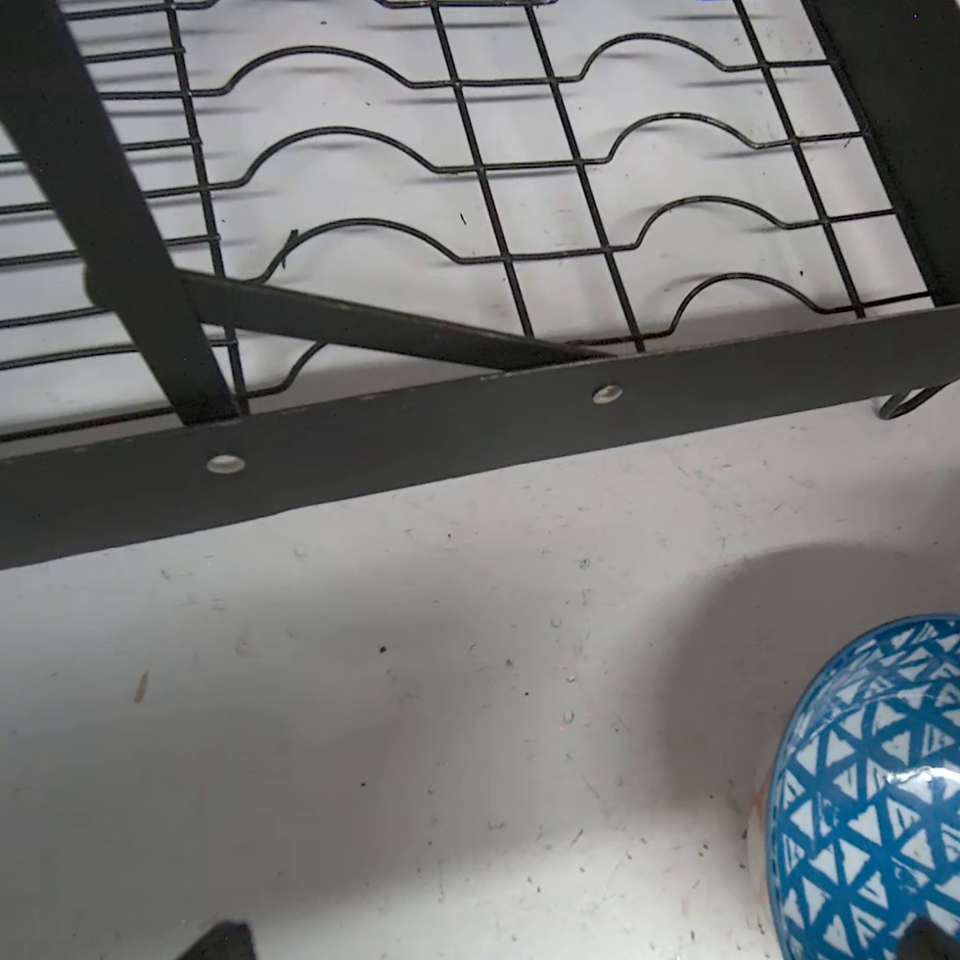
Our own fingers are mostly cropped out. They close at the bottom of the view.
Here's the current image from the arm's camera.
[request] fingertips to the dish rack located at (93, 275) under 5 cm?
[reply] No
